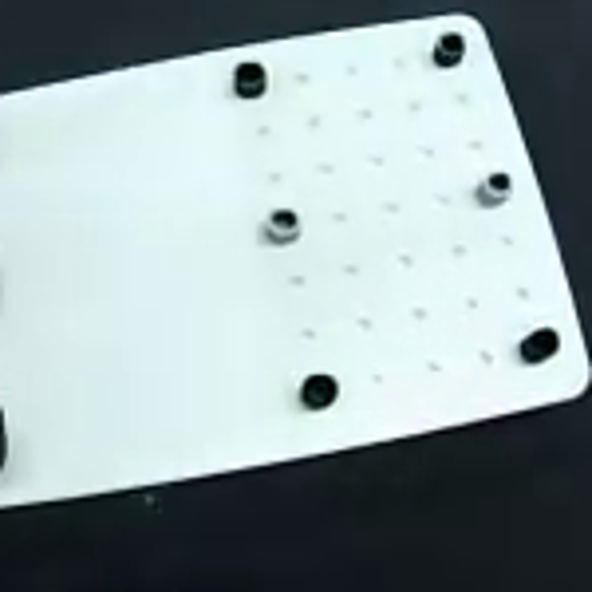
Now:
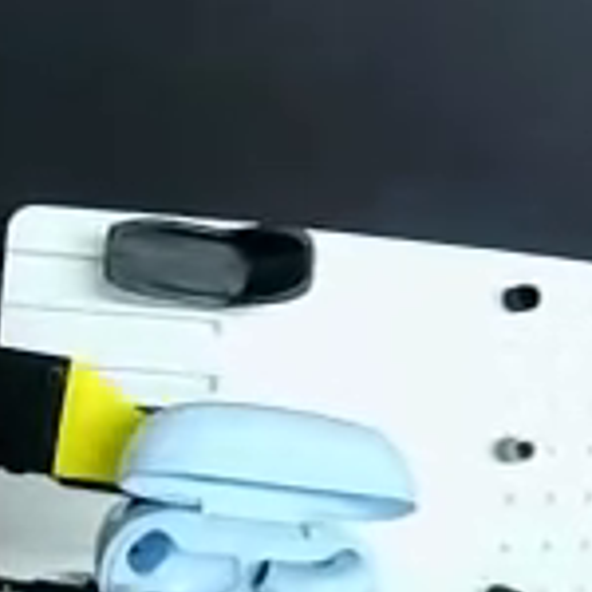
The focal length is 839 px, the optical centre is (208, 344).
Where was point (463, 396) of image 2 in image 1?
[207, 189]
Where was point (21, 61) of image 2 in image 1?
out of view
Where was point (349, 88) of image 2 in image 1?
out of view
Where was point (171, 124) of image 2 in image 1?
out of view
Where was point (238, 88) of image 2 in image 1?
out of view
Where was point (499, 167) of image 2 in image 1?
out of view
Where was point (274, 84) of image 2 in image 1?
out of view
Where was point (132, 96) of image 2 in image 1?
out of view
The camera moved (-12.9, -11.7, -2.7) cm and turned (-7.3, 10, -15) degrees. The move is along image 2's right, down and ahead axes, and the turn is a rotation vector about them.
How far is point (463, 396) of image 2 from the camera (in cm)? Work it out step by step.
Same point in image 1: (207, 189)
Lens distortion: too large to triangulate
Depth by eye ≈ 31.2 cm
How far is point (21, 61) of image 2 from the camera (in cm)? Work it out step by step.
Same point in image 1: out of view, so can't triangulate
Depth by eye ≈ 29.9 cm
